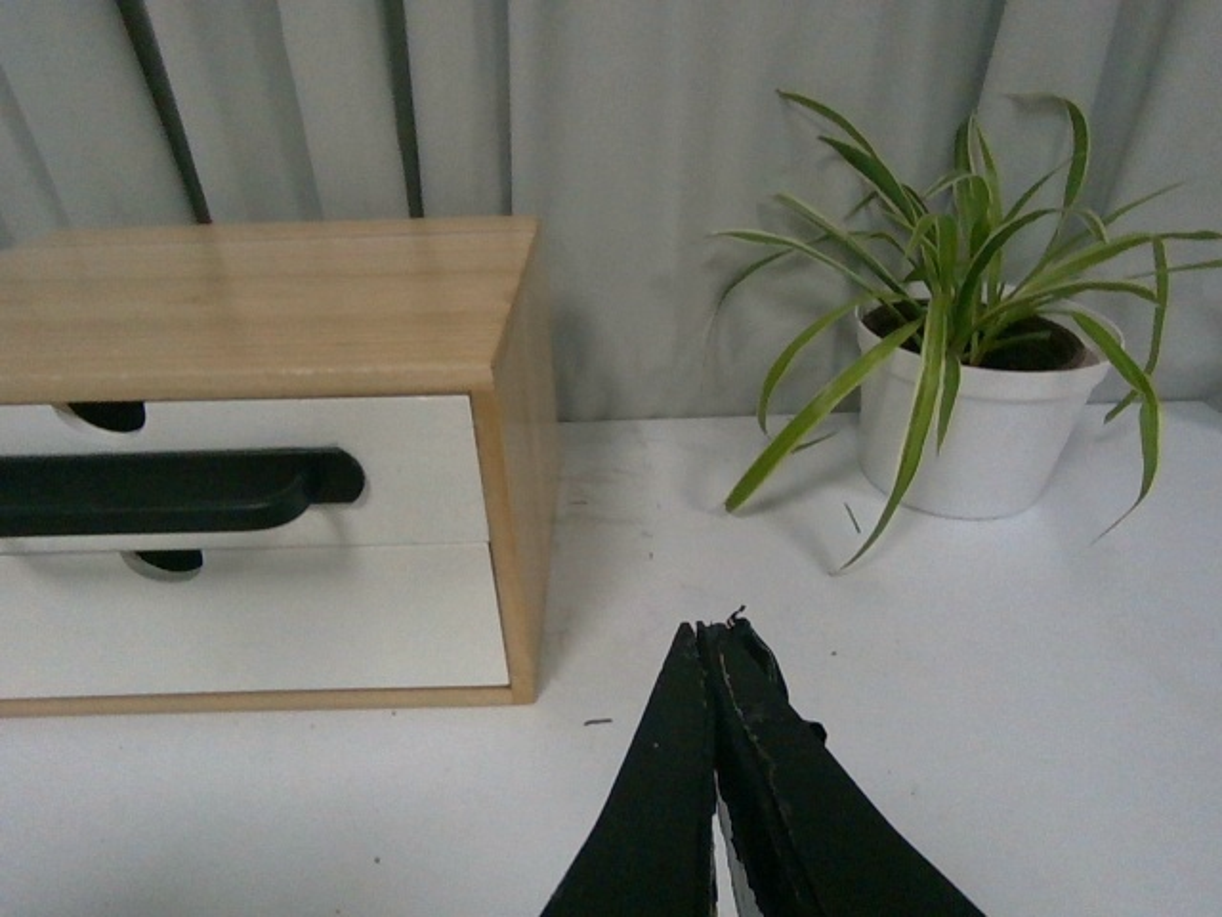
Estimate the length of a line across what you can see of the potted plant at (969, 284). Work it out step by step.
True size ~ 28.5 cm
Endpoints: (967, 516), (972, 115)
Apparent size = sqrt((972 - 967)**2 + (516 - 115)**2) = 401 px
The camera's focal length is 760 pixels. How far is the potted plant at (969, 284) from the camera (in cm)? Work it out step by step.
Depth = focal length * true size / apparent size = 760 * 28.5 / 401 = 54.0 cm
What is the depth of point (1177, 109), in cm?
51.8
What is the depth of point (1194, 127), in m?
0.522
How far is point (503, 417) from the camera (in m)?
0.330
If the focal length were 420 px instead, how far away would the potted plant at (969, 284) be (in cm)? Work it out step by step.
Depth = focal length * true size / apparent size = 420 * 28.5 / 401 = 29.9 cm
